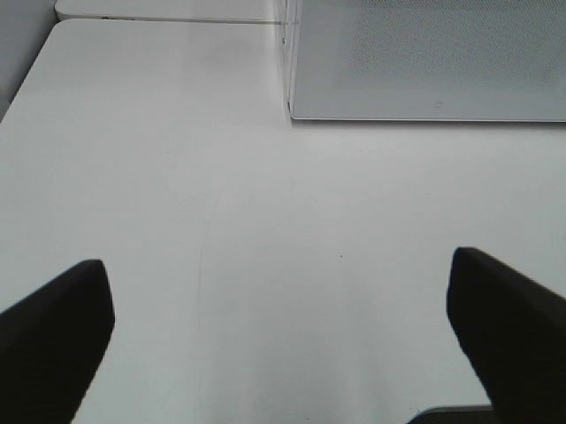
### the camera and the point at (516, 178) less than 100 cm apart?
yes

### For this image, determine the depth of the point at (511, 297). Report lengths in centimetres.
9.4 cm

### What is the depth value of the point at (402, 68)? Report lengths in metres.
0.492 m

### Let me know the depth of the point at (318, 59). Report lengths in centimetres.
47.3 cm

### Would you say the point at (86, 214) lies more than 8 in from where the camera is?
yes

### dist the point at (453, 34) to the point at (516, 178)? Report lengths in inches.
7.1 in

